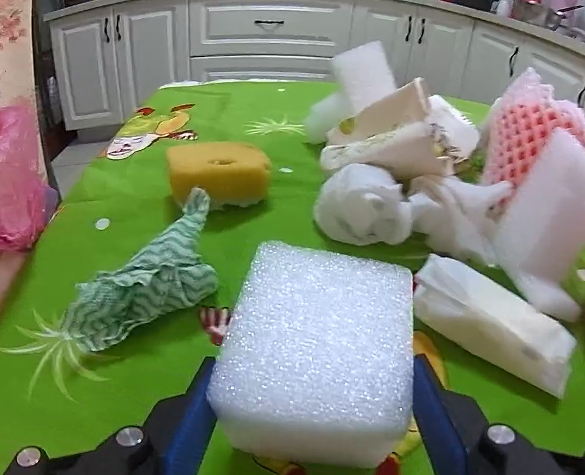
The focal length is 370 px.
Can you tell how much farther the camera is from the surface at (73, 241) than from the surface at (180, 451)? 14.8 cm
Distance of the surface at (108, 337) relative to the surface at (472, 148)? 30.0 cm
What's the 3D distance the surface at (353, 44) to the surface at (147, 63)? 97.2 cm
Relative to the surface at (472, 148), how far back does the surface at (147, 63) sit? 126.8 cm
Check: the surface at (108, 337) nearer than 30 cm to camera? Return a boolean. True
